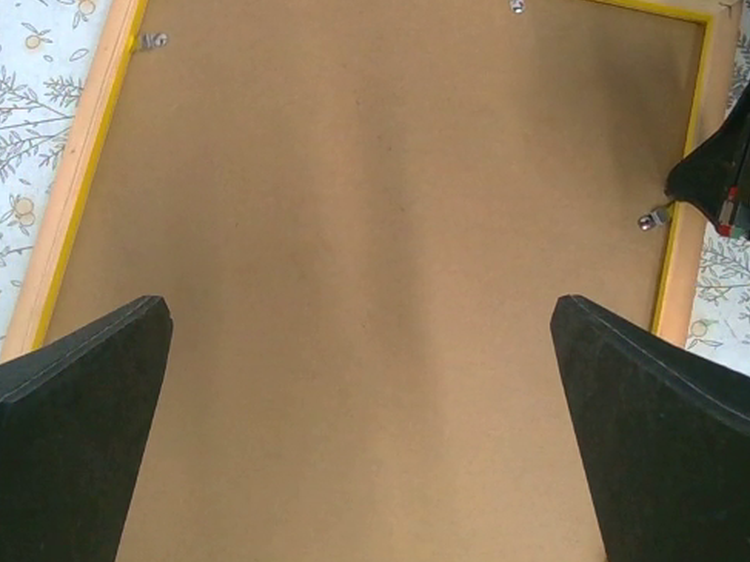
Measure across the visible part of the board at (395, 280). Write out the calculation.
Real size ≈ 34.7 cm
Edges: (46, 211), (682, 337)
Apparent size = √((682 − 46)² + (337 − 211)²) = 648 px
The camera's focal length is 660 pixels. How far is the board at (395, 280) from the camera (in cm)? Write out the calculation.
Distance = focal length × real size ÷ apparent size = 660 × 34.7 ÷ 648 = 35.3 cm
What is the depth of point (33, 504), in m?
0.09
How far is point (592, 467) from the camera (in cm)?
12.5
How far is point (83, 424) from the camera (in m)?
0.10
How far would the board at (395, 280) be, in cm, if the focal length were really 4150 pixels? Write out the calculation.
Distance = focal length × real size ÷ apparent size = 4150 × 34.7 ÷ 648 = 222.2 cm
